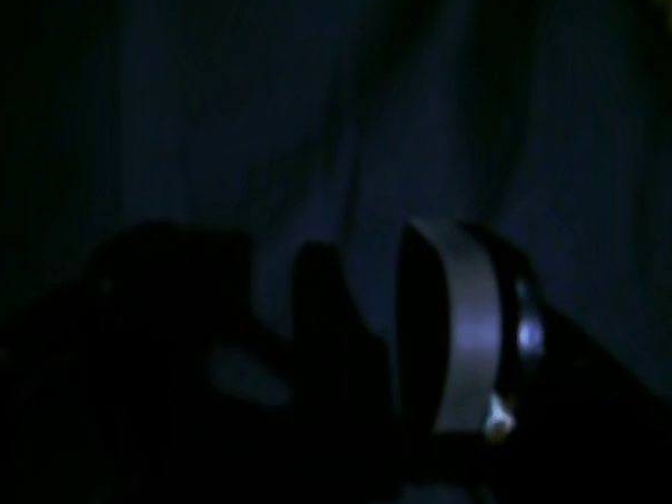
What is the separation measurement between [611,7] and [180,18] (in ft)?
0.521

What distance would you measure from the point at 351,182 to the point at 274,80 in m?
0.050

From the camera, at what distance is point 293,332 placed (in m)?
0.217

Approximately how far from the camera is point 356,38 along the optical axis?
0.778 feet

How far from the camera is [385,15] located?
238mm

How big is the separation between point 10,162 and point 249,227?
10.1 centimetres

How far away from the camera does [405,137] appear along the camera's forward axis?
0.751 ft

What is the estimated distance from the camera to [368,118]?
231 mm

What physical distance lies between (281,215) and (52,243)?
0.090 meters

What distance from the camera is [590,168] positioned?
0.726 ft

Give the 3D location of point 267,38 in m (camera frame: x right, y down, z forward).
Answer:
(-0.027, -0.080, 0.240)

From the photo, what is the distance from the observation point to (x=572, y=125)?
0.224 metres

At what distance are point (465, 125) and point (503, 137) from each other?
1.4 centimetres

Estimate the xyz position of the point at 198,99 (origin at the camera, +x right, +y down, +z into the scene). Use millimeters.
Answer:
(-53, -58, 239)

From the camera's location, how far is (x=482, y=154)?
22.5 cm

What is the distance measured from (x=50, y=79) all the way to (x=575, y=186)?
0.204 meters

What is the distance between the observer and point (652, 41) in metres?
0.227

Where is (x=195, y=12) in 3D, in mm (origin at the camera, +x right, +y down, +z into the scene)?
(-55, -92, 245)
